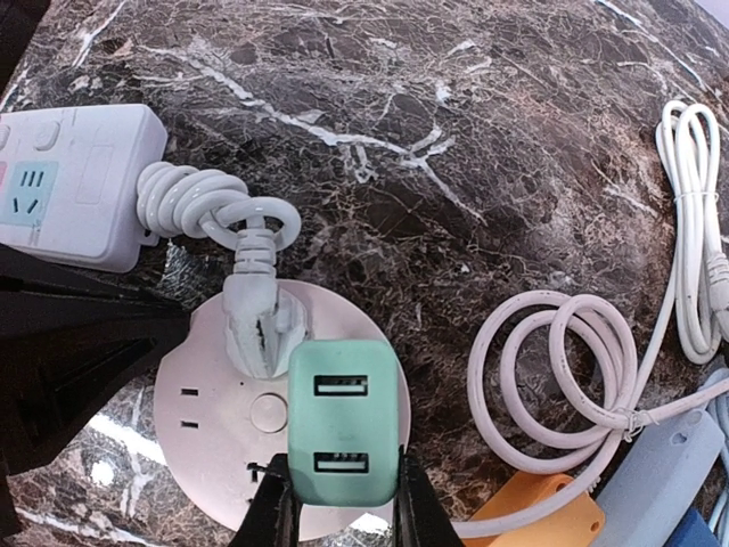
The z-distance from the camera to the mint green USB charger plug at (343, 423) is 82 mm.
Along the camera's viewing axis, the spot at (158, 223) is 146 mm out.
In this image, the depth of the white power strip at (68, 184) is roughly 143 mm.
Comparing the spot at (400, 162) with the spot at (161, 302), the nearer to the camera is the spot at (161, 302).
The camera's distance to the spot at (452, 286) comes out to 181 mm.
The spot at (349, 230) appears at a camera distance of 181 mm.
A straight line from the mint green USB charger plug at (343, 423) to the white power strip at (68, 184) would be 161 mm long.
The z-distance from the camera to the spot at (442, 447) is 169 mm.
